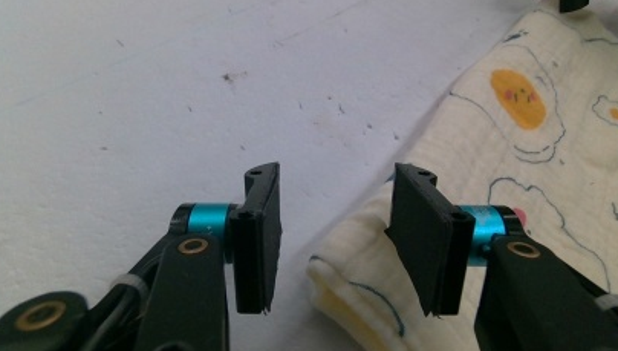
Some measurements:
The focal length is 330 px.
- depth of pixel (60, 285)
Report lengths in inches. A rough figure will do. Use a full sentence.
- The depth of pixel (60, 285) is 4 inches.
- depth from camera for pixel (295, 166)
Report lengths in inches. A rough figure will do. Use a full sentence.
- The camera's distance to pixel (295, 166) comes out to 6 inches.
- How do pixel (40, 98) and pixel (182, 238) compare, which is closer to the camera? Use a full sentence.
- Between pixel (40, 98) and pixel (182, 238), the one more in the foreground is pixel (182, 238).
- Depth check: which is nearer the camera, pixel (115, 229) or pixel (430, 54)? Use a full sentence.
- Of pixel (115, 229) and pixel (430, 54), the shallower in depth is pixel (115, 229).
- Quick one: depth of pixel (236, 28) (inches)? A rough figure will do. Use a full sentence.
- The camera sees pixel (236, 28) at a depth of 7 inches.
